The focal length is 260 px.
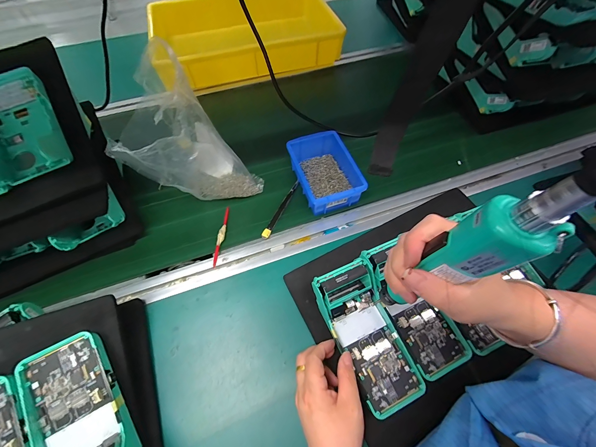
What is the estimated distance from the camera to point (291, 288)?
38.1 centimetres

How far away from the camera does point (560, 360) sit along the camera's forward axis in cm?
23.7

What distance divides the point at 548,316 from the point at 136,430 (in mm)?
423

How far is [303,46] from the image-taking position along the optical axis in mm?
614

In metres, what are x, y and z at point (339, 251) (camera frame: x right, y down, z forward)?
(0.065, 0.045, 0.408)

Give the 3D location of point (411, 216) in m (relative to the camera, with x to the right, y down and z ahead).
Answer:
(0.181, -0.012, 0.414)

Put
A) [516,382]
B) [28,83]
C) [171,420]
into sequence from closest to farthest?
[516,382] < [171,420] < [28,83]

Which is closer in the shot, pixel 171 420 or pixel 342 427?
pixel 342 427

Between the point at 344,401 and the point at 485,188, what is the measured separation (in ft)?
1.456

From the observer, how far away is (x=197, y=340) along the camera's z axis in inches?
14.07

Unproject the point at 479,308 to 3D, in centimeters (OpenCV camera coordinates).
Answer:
(13.4, 6.3, 19.1)

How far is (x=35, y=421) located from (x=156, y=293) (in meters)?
0.168

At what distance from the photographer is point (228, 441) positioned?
0.312m

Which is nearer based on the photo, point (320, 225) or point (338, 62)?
point (320, 225)

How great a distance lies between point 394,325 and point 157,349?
319mm

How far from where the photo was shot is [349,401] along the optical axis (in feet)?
0.886

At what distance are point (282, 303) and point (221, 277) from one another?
0.103 metres

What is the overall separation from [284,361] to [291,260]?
0.464 feet

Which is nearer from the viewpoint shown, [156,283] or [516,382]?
[516,382]

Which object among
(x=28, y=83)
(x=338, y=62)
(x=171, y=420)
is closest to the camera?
(x=171, y=420)

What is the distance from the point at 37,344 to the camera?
295mm

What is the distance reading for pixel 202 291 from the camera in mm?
388

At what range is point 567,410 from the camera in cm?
19.7
